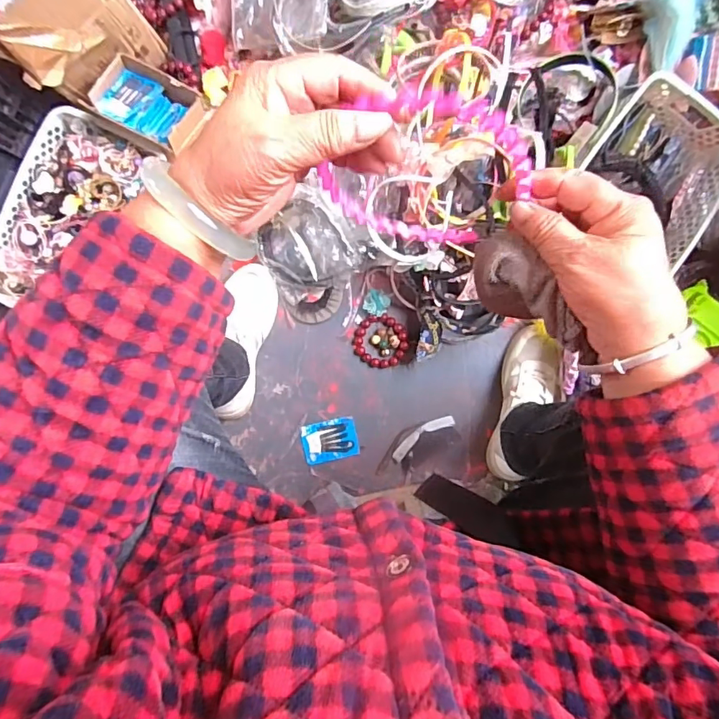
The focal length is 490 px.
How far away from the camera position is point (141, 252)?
25.0cm

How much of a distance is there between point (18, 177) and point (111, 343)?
65.3cm

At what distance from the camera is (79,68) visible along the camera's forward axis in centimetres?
65.7

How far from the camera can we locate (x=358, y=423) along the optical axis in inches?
31.65

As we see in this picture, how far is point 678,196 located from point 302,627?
2.699ft

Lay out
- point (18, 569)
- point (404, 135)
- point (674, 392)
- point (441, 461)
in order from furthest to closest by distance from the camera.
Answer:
point (441, 461) > point (404, 135) > point (674, 392) > point (18, 569)

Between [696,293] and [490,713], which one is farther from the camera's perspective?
[696,293]

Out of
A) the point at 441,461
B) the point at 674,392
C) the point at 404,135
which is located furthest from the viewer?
the point at 441,461

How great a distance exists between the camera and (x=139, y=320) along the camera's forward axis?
0.845ft

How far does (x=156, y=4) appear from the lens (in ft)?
2.507

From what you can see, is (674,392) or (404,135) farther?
(404,135)

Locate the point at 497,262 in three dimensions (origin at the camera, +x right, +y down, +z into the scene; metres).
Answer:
(0.086, -0.061, 0.308)

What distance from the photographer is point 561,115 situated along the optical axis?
718 millimetres

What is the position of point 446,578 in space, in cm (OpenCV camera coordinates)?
(4.6, 11.5, 25.8)

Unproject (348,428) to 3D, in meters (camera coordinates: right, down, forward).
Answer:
(-0.018, 0.112, 0.802)

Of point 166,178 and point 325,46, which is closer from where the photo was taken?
point 166,178

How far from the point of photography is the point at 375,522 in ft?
0.947

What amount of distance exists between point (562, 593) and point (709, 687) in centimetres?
7.0

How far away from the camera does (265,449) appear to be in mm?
807

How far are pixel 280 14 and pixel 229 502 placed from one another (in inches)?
26.08

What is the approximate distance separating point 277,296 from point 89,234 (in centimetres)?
53.5

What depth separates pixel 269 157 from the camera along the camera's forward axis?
23.6 cm

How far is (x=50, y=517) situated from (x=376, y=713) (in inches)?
7.50
